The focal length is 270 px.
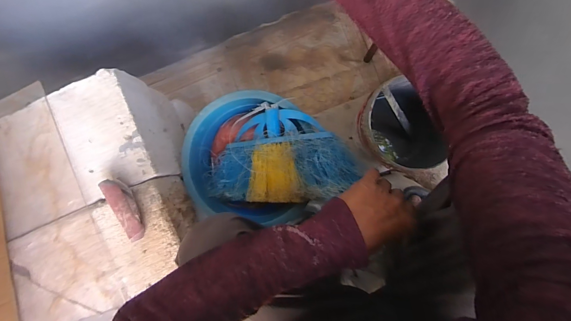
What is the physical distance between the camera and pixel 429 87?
29.0 cm

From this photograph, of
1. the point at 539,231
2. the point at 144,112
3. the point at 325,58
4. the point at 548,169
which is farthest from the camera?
the point at 325,58

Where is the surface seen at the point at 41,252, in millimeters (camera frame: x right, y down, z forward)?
(-406, 153, 457)

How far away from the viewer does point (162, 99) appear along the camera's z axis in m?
0.61

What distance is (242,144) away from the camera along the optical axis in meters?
0.51

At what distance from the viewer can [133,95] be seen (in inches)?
18.89

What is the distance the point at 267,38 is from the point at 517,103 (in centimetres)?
72.6

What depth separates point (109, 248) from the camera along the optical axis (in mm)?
451

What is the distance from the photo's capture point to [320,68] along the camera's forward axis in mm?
830

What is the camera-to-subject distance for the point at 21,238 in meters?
0.47

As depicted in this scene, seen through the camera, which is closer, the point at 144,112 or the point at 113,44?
the point at 144,112

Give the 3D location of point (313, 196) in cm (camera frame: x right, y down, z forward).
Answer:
(4.4, 5.8, 44.2)

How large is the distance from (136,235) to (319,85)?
0.62m

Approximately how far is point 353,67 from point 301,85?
0.16 metres

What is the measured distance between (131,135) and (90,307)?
290 millimetres

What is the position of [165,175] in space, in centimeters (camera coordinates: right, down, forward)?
(-21.1, 2.6, 48.3)

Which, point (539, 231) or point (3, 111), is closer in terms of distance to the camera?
point (539, 231)

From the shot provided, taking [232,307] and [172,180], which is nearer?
[232,307]

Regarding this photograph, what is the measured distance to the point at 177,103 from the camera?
66.1cm

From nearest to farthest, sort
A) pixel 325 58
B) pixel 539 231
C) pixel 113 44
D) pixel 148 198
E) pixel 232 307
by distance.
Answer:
pixel 539 231 → pixel 232 307 → pixel 148 198 → pixel 113 44 → pixel 325 58

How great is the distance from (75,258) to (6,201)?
0.521 ft

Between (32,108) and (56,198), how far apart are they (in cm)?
16.0

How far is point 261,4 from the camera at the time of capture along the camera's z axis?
71.7cm
